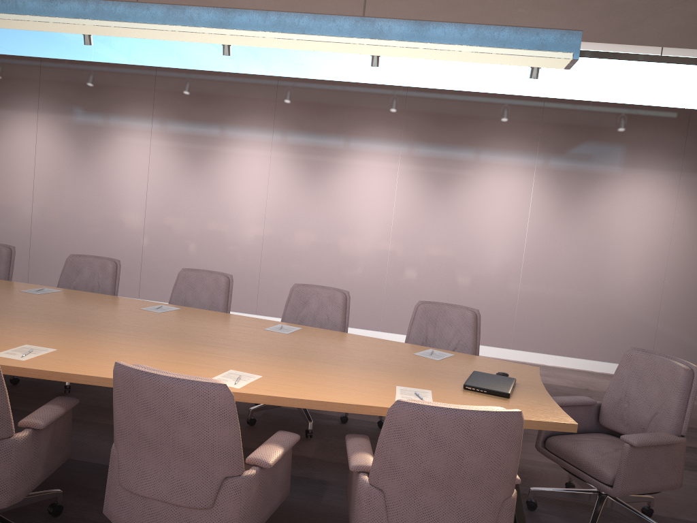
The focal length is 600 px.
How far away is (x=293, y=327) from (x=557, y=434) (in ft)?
5.73

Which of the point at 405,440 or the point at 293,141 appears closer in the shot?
the point at 405,440

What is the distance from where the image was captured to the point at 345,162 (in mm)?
7205

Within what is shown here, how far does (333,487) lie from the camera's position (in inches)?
135

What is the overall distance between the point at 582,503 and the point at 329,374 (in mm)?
1791

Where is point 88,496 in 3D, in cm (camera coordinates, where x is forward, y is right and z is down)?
(304, -131, 118)

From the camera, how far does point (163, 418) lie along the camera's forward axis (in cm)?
209

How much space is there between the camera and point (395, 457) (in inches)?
83.1

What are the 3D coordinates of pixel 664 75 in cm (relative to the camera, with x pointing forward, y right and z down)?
(693, 363, -213)

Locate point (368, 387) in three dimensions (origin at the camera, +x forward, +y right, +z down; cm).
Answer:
(285, 9, 59)

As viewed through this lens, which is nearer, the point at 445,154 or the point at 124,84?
the point at 445,154

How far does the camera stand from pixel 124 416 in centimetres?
217

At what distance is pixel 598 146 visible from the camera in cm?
678

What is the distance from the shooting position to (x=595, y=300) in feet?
22.7

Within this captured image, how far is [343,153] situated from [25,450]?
17.8ft

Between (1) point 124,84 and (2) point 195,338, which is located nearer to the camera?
(2) point 195,338

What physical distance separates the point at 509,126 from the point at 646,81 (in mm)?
1680

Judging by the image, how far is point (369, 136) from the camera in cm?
714

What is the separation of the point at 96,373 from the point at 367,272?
4839 mm

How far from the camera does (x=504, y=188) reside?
6961 millimetres

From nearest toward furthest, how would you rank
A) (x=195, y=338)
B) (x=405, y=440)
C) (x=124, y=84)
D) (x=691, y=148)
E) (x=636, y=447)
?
(x=405, y=440) → (x=636, y=447) → (x=195, y=338) → (x=691, y=148) → (x=124, y=84)

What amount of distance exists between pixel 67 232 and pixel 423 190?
181 inches

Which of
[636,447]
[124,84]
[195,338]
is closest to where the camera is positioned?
[636,447]
